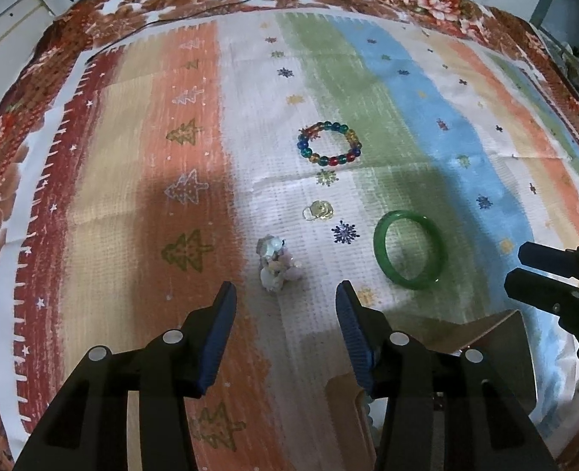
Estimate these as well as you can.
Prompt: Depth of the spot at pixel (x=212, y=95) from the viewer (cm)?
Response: Maybe 27.9 centimeters.

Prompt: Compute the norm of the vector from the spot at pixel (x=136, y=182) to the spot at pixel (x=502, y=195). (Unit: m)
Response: They're about 0.427 meters apart.

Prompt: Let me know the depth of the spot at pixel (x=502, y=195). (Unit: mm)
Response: 254 millimeters.

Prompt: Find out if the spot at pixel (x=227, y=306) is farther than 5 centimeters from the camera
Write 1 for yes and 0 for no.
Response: 1

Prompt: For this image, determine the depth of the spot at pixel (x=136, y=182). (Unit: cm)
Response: Around 22.7 centimeters.

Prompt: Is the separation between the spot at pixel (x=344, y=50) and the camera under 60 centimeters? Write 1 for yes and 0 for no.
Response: 1

